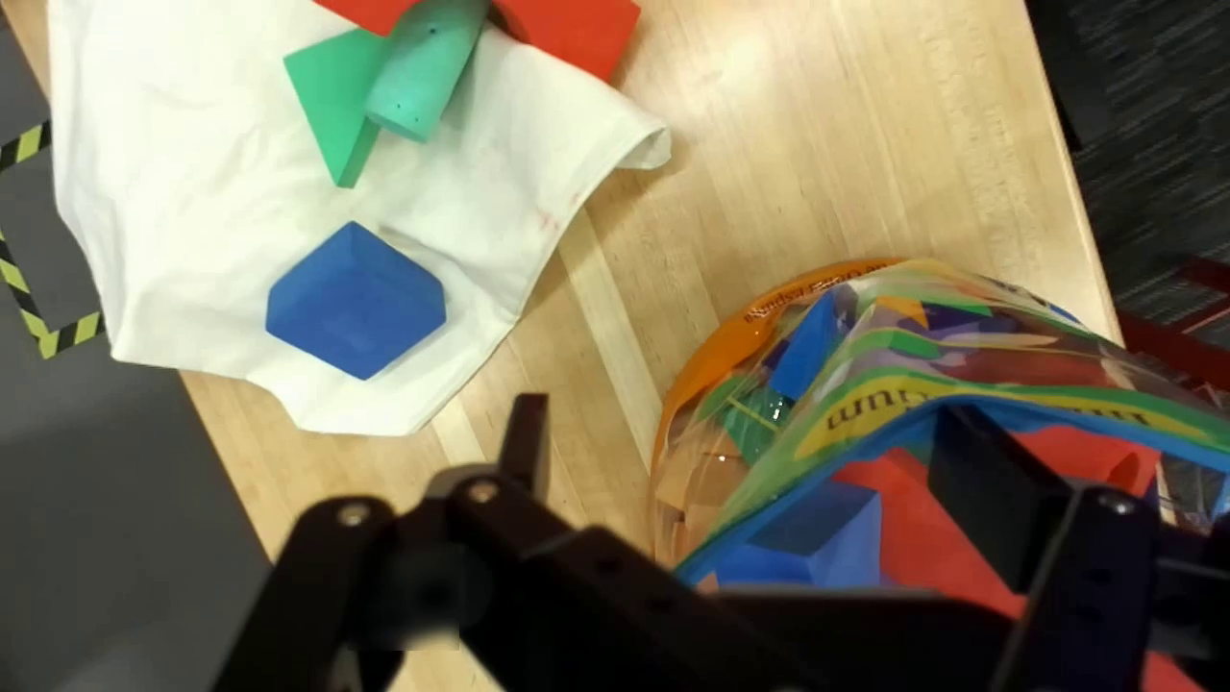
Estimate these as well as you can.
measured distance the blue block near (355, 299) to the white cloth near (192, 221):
11.1 centimeters
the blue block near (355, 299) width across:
8.3 centimeters
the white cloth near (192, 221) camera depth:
42.1 centimeters
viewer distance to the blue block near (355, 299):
41.1 centimeters
